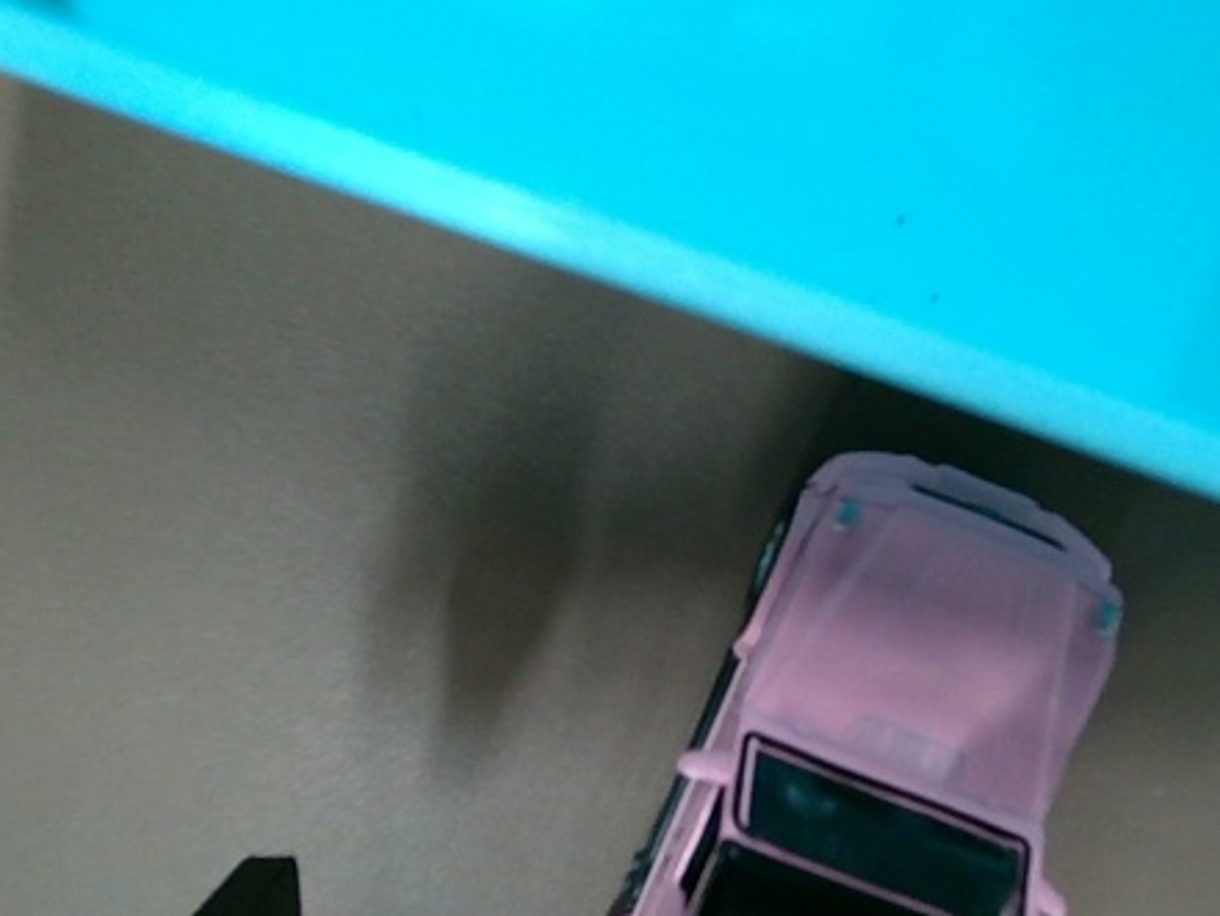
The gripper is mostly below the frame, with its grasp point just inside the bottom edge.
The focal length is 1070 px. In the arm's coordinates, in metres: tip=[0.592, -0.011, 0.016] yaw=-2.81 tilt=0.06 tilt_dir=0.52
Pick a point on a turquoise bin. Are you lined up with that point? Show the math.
Turquoise bin: pixel (1146, 145)
Spot straight below the gripper: (625, 886)
Offset right in the picture: about 0.082 m
Offset up in the picture: about 0.112 m
Picture right, in the arm's axes = (cos(yaw), sin(yaw)) = (cos(-2.81), sin(-2.81)) = (-0.946, -0.326)
Picture up, in the arm's axes = (-sin(yaw), cos(yaw)) = (0.326, -0.946)
Move = offset right * picture right + offset up * picture up = 0.082 * (-0.946, -0.326) + 0.112 * (0.326, -0.946) = (-0.041, -0.133) m
Goal = tip + move = (0.592, -0.011) + (-0.041, -0.133) = (0.551, -0.144) m
Length of the move = sqrt((-0.041)^2 + (-0.133)^2) = 0.139 m
Lined up (within 0.02 m)? 0.139 >= 0.02, so no
